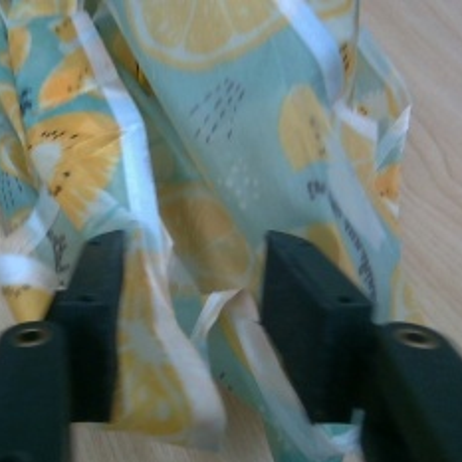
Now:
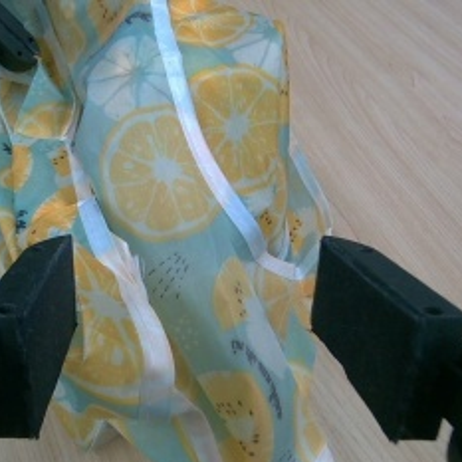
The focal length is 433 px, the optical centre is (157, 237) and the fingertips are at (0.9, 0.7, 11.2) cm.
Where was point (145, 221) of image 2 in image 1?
[184, 43]
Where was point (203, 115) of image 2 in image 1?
out of view
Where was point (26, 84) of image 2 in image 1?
out of view
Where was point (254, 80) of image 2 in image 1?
out of view
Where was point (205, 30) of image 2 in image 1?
out of view
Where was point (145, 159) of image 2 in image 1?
out of view
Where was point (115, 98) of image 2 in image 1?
out of view
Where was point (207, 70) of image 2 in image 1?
out of view
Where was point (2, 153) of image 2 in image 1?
[0, 39]
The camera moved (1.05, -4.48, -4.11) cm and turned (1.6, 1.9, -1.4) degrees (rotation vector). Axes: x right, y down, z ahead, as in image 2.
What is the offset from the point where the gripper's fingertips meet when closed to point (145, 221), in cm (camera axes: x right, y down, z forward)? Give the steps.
Same point in image 1: (184, 43)
Lens distortion: small
With the camera's turn undone = (184, 43) rotated by (-1.6, -1.9, 1.4) degrees = (174, 58)
Shift in y = 58 - 221 = -163 px
Pixels from centre = 58 - 237 = -179 px
Depth = (focal length * move down - pixels from centre * move ahead) / shift = (433 * (-4.48) - (-179) * (-4.11)) / (-163) = (-1939.84 - 735.69) / (-163) = -2675.53 / (-163) = 16.4 cm
Right of the camera = (x - centre x) * depth / focal length = (145 - 157) * 16.4 / 433 = -0.5 cm
Down from the camera = (y - centre y) * depth / focal length = (221 - 237) * 16.4 / 433 = -0.6 cm
Offset = (right, down, depth) - fingertips = (-0.5, -0.6, 16.4) - (0.9, 0.7, 11.2) = (-1.4, -1.3, 5.2) cm
Would the fingertips close on that exact spot? no
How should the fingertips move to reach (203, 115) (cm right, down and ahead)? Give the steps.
Same point in image 1: out of view, so can't triangulate
Estimated depth ~ 16.7 cm
Right of the camera = (x - centre x) * depth / focal length = (203 - 157) * 16.7 / 433 = 1.8 cm
Down from the camera = (y - centre y) * depth / focal length = (115 - 237) * 16.7 / 433 = -4.7 cm
Offset = (right, down, depth) - fingertips = (1.8, -4.7, 16.7) - (0.9, 0.7, 11.2) = (0.9, -5.4, 5.5) cm
Would the fingertips close on that exact spot? no
